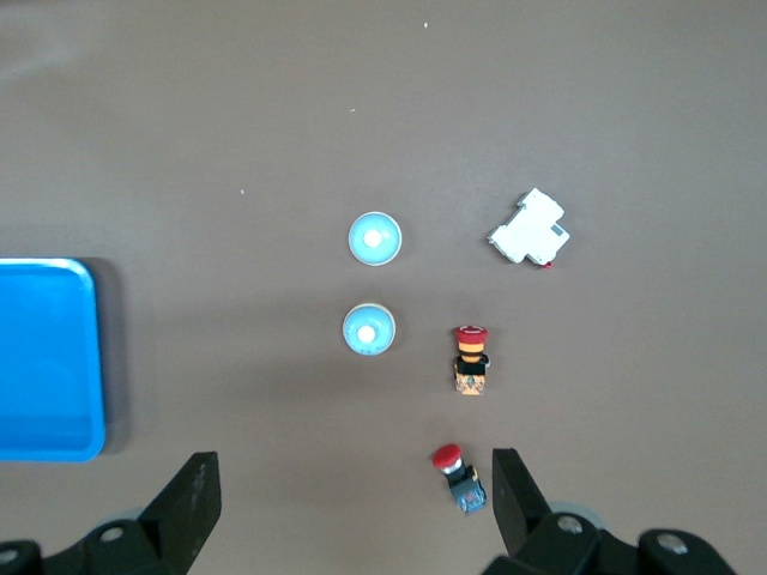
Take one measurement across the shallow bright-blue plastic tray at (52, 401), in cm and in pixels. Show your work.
Physical size: about 26.5 cm
Edge pixels: (52, 259), (52, 460)
Apparent size = 460 - 259 = 201 px
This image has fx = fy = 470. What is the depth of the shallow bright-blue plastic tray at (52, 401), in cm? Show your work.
Distance from the camera = focal length * physical size / apparent size = 470 * 26.5 / 201 = 62.0 cm
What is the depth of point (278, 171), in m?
0.567
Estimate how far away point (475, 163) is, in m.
0.548
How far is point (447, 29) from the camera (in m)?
0.534
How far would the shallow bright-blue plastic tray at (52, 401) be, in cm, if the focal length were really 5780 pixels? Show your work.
Distance from the camera = focal length * physical size / apparent size = 5780 * 26.5 / 201 = 762.0 cm
